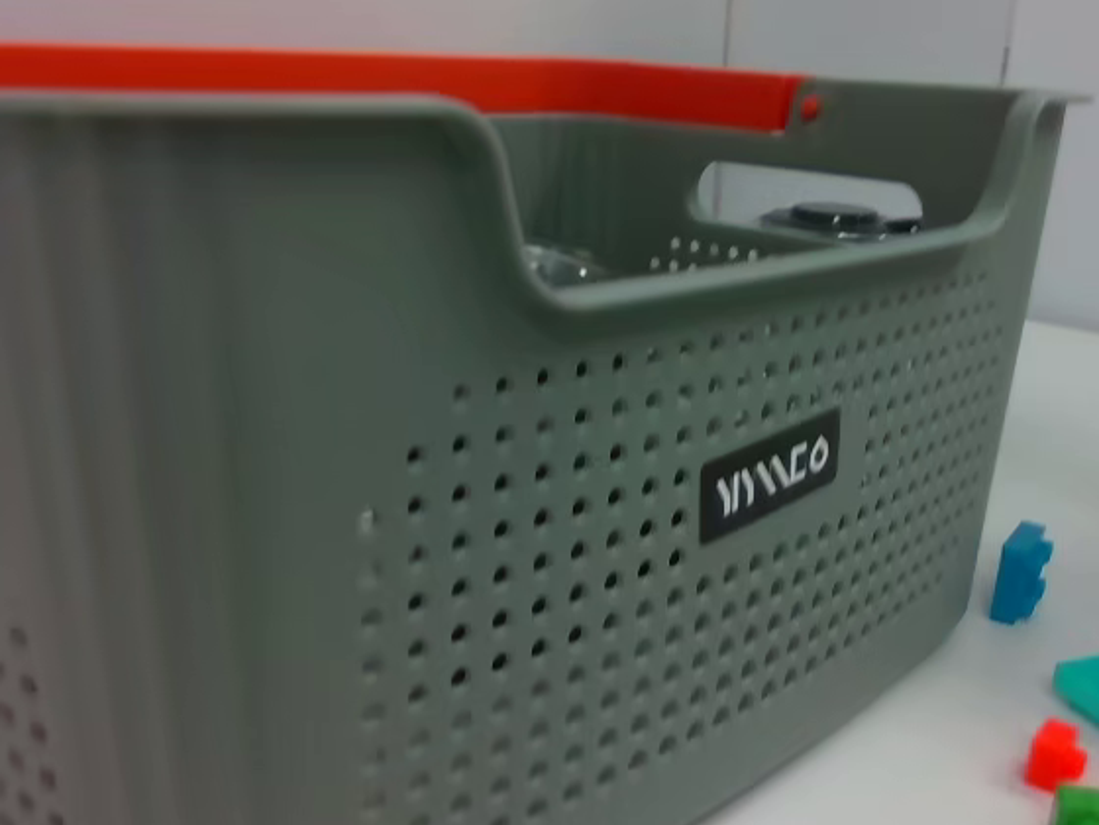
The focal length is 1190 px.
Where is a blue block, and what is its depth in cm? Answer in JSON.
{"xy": [1019, 568], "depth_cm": 45.0}
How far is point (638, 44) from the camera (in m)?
0.63
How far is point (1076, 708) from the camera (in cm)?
40.1
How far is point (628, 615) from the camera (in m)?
0.27
